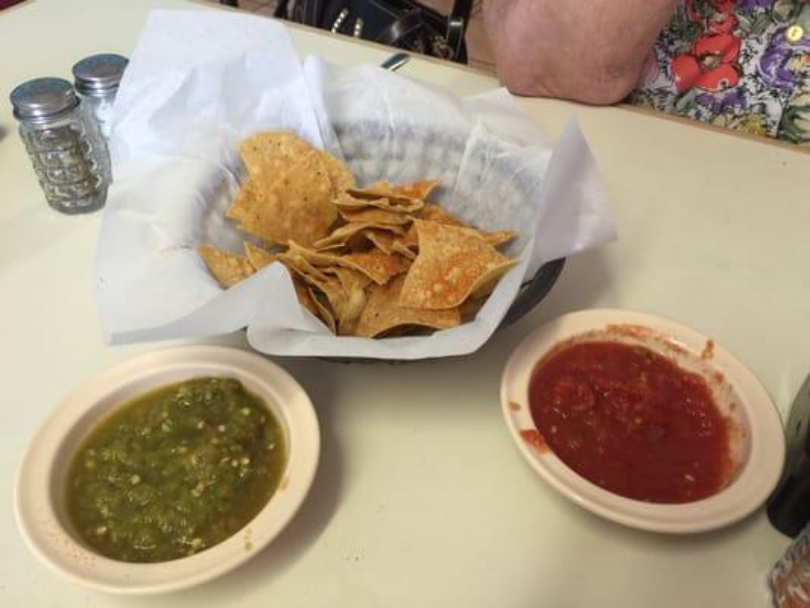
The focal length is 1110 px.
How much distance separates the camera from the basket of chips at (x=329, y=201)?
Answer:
23.0 inches.
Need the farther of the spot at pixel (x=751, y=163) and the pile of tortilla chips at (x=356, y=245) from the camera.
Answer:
The spot at pixel (x=751, y=163).
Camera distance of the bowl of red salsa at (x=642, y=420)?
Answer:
19.1 inches.
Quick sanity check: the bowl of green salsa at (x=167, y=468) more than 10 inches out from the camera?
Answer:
Yes.
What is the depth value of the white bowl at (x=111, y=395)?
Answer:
19.1 inches.
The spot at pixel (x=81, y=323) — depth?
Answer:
22.4 inches.
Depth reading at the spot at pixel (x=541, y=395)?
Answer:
19.5 inches.
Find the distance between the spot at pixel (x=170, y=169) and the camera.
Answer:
21.9 inches.
